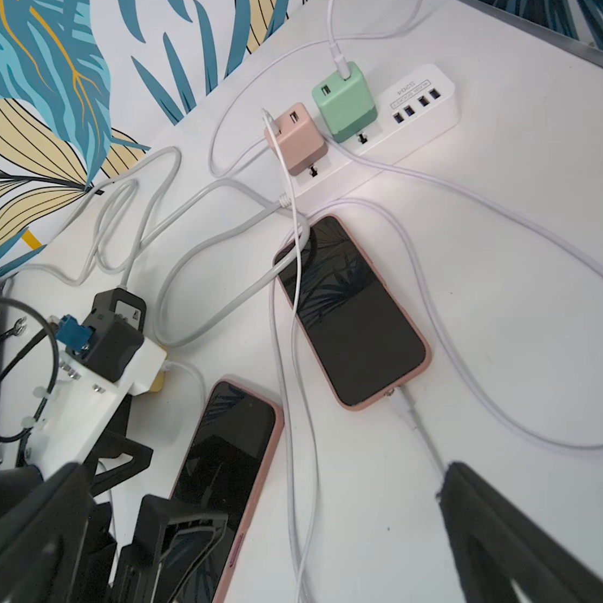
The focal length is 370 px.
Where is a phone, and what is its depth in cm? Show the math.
Location: (366, 340)
Opposite edges: (304, 247), (392, 387)
Size in pixels = √((392 − 304)² + (387 − 247)²) = 165 px
Physical size ≈ 13.1 cm
Distance = focal length × physical size / size in pixels = 370 × 13.1 / 165 = 29.4 cm
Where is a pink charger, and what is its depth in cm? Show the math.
Location: (301, 141)
Opposite edges: (281, 114), (312, 164)
Size in pixels = √((312 − 281)² + (164 − 114)²) = 59 px
Physical size ≈ 4.9 cm
Distance = focal length × physical size / size in pixels = 370 × 4.9 / 59 = 30.7 cm
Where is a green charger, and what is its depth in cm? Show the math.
Location: (344, 100)
Opposite edges: (321, 113), (369, 89)
Size in pixels = √((369 − 321)² + (113 − 89)²) = 54 px
Physical size ≈ 4.2 cm
Distance = focal length × physical size / size in pixels = 370 × 4.2 / 54 = 28.8 cm
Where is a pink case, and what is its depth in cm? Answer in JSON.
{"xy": [355, 407], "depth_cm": 25.7}
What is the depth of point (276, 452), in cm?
28.2
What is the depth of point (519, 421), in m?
0.214
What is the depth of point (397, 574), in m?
0.216
